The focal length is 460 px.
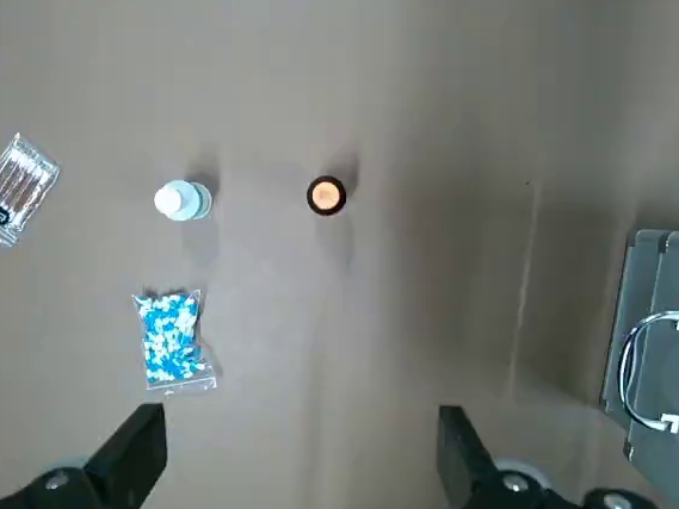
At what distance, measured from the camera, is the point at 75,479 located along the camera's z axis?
9.6cm

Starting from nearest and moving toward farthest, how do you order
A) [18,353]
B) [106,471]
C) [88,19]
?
[106,471]
[88,19]
[18,353]

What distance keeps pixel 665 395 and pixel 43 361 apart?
0.74m

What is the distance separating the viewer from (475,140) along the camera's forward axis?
588mm

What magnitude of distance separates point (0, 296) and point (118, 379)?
193mm

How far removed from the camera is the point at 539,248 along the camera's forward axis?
23.68 inches

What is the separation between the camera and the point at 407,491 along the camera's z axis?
0.63 metres

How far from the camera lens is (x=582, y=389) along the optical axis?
62.0 centimetres

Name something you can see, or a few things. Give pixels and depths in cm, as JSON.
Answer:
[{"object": "lid", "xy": [660, 364], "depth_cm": 45.9}]

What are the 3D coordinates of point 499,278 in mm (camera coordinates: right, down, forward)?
(207, 31, 605)

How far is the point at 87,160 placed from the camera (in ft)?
1.93

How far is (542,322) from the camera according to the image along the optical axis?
0.61 m

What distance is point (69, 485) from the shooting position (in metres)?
0.09

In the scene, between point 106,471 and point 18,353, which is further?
point 18,353

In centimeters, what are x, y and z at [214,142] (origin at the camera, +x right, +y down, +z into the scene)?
(-15.9, -14.2, 58.7)

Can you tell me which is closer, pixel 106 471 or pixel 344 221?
pixel 106 471

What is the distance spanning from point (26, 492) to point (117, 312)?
56.6cm

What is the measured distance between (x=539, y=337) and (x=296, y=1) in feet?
1.74
